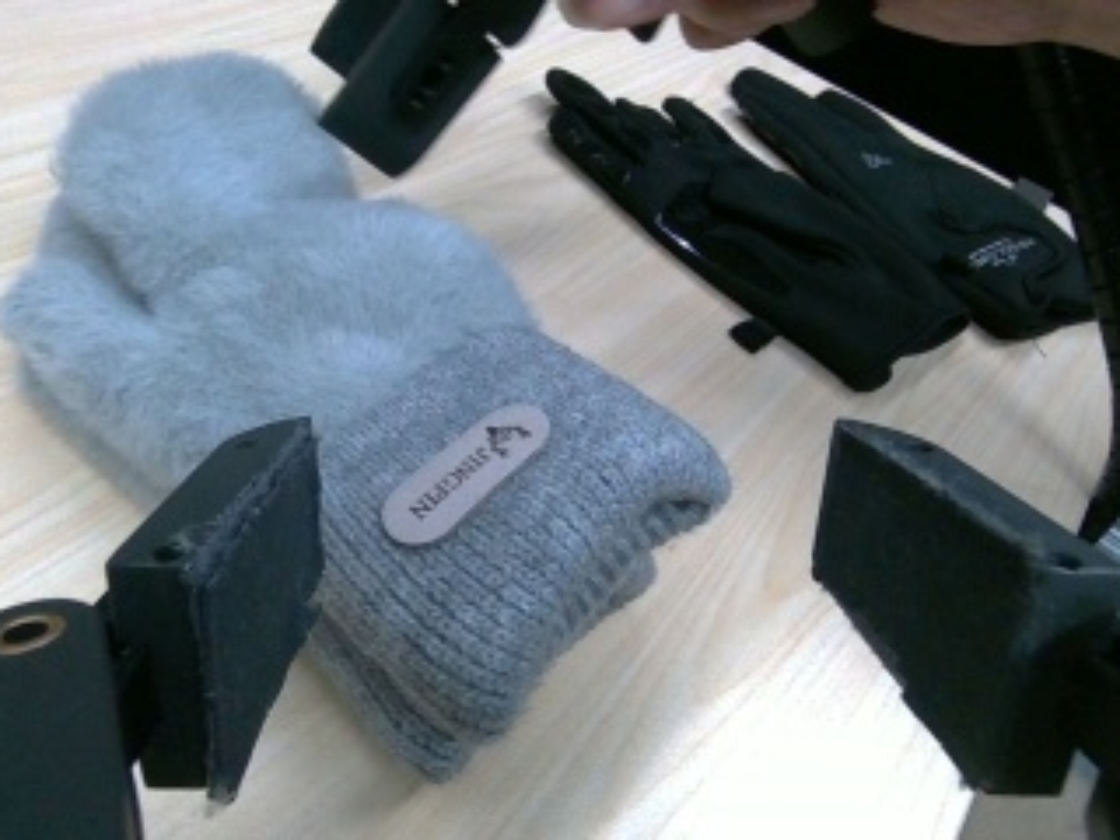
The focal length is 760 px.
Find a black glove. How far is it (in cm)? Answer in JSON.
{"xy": [950, 215], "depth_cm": 36.6}
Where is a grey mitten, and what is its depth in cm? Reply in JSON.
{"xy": [232, 299], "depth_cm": 18.3}
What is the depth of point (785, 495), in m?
0.249
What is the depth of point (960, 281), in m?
0.333
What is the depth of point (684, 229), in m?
0.325
